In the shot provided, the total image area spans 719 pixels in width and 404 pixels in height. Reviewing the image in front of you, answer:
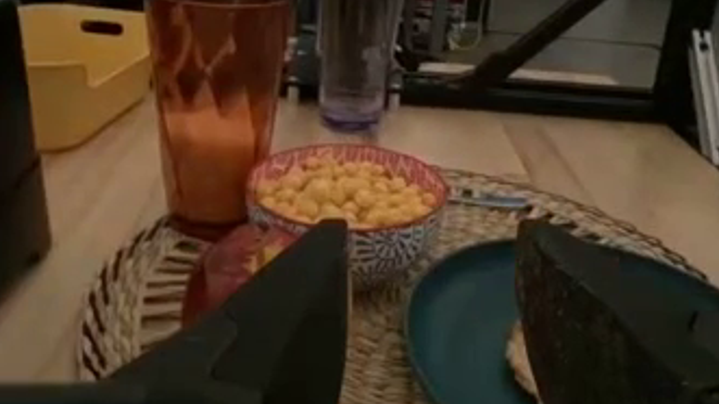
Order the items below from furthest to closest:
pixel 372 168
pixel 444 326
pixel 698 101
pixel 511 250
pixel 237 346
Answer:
pixel 698 101
pixel 372 168
pixel 511 250
pixel 444 326
pixel 237 346

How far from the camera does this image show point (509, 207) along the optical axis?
1.758 ft

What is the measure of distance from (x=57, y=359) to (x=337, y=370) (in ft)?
0.992

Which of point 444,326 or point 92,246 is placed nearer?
point 444,326

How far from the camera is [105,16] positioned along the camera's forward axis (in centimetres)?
70.9

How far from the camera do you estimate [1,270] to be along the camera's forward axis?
396 mm

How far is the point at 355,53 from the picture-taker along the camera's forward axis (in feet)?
2.056

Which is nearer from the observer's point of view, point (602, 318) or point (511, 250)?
point (602, 318)

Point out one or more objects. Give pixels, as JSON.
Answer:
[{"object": "clear cup", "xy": [355, 55]}]

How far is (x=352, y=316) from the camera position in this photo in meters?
0.399

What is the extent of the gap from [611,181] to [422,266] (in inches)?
10.18

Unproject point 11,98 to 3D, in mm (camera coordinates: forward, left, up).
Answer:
(392, 193, 58)

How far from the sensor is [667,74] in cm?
74.6

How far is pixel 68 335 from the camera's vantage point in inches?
14.73

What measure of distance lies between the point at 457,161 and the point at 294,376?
0.568m

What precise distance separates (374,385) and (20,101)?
253 mm

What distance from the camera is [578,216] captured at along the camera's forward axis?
0.531 meters

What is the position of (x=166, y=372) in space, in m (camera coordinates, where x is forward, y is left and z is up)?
(0.064, 0.017, -0.015)
